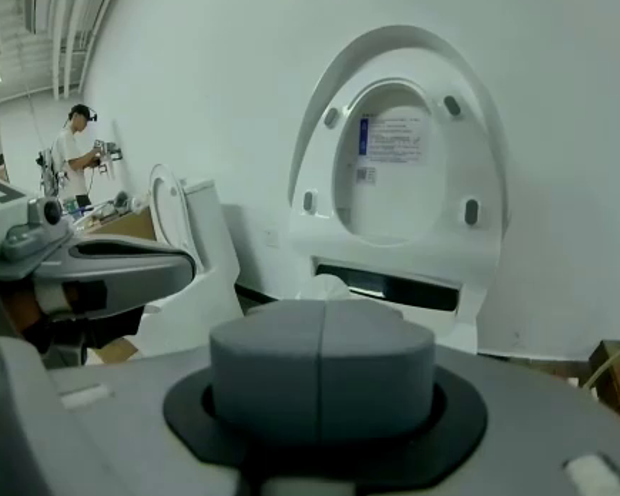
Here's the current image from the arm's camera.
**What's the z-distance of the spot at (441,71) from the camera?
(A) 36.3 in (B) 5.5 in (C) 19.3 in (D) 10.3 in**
D

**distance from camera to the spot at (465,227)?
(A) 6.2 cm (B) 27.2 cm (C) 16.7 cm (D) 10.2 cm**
B

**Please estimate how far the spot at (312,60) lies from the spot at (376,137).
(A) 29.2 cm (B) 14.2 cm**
A

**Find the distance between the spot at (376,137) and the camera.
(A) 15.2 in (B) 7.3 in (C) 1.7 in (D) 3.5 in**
A

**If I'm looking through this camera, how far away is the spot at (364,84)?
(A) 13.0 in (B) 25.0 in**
A

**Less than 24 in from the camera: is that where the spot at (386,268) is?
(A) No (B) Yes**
B

